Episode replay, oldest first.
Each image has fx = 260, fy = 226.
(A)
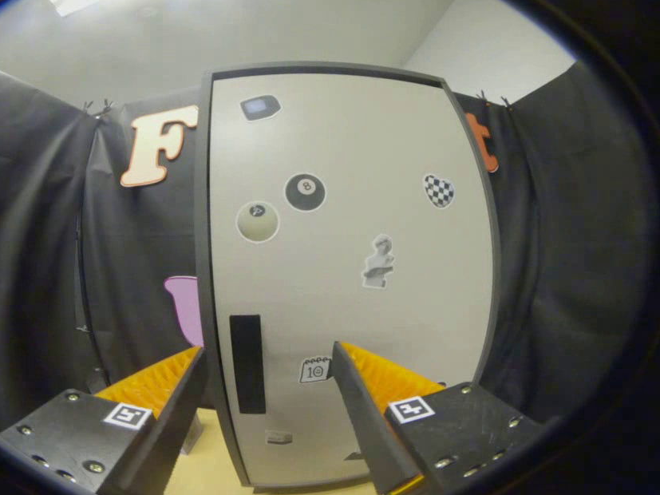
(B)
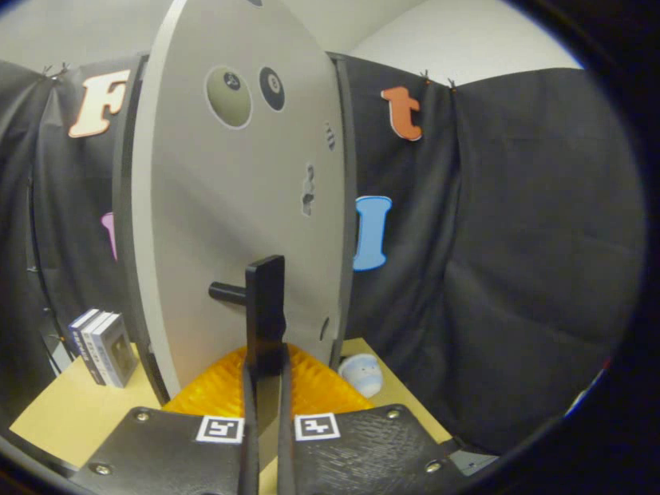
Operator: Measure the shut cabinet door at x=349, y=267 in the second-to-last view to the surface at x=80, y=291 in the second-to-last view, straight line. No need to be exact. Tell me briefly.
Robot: Roughly 33 inches.
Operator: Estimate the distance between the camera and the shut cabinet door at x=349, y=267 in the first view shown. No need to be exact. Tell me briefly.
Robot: It's 10 inches away.
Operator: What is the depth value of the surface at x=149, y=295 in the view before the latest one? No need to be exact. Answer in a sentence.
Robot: The surface at x=149, y=295 in the view before the latest one sits about 23 inches away.
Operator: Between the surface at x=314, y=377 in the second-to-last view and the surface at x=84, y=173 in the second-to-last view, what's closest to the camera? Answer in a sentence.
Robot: That would be the surface at x=314, y=377 in the second-to-last view.
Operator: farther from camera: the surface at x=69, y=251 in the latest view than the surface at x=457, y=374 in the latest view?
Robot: Nope.
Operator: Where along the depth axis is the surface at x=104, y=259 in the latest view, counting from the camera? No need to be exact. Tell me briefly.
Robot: It's about 22 inches away.
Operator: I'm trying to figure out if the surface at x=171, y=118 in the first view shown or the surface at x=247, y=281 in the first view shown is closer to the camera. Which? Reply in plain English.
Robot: The surface at x=247, y=281 in the first view shown, it seems.
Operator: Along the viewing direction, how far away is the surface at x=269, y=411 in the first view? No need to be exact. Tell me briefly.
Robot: Looks like 9 inches.
